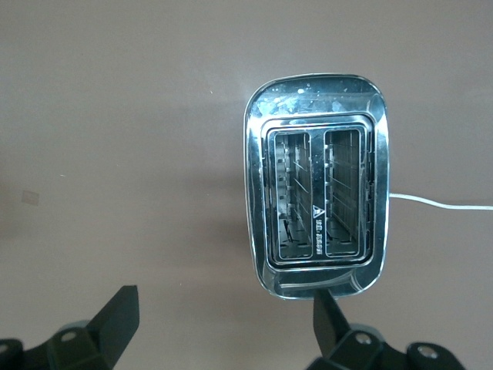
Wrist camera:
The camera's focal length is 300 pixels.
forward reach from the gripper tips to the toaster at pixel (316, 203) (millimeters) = 164
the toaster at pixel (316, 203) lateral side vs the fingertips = right
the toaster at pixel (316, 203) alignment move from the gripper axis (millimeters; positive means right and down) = (86, -22)
